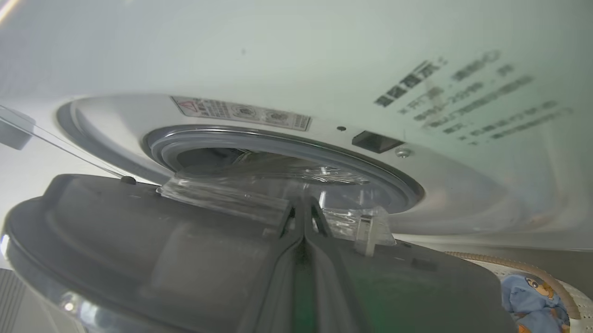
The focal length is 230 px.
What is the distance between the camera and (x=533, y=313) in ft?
1.093

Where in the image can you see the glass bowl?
[260,185]

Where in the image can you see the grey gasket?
[278, 136]
